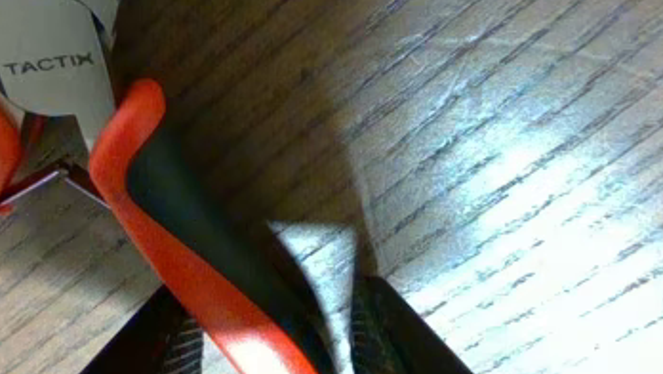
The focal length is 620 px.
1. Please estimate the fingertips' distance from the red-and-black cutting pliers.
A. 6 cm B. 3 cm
A.
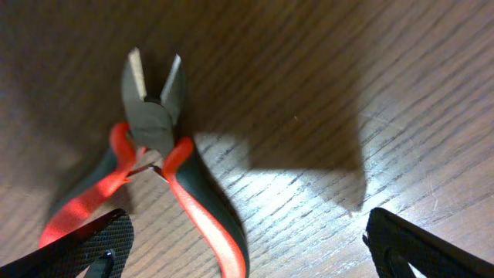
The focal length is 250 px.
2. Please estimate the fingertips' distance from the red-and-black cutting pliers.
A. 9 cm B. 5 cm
B.
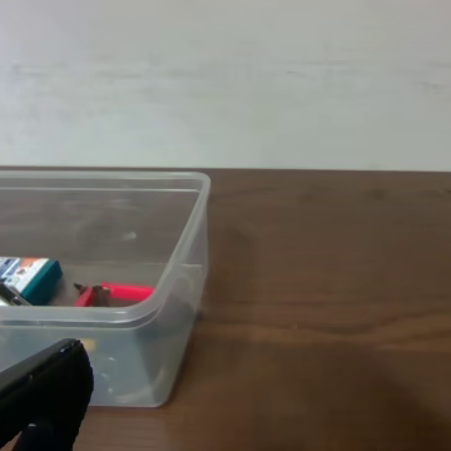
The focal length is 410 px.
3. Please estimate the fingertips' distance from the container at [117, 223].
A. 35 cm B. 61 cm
A.
